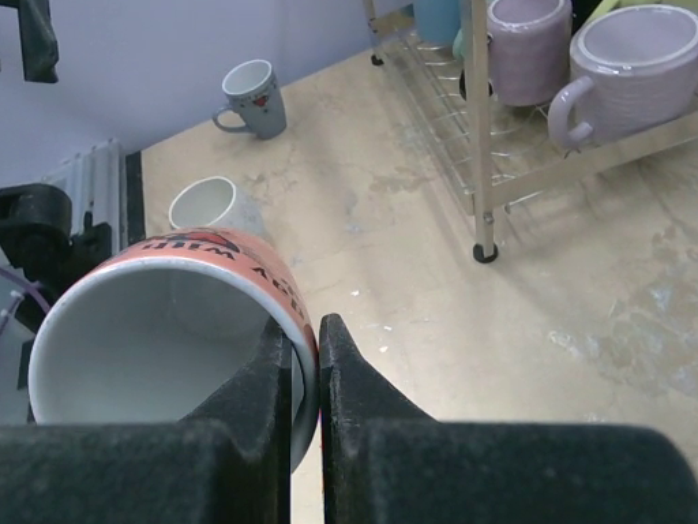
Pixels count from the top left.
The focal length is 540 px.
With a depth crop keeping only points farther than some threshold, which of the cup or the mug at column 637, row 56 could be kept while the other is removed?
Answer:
the cup
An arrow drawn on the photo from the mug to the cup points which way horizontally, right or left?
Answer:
left
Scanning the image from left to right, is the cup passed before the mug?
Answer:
yes
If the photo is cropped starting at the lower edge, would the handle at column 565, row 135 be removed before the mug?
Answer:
yes
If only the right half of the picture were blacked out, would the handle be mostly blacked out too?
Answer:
yes
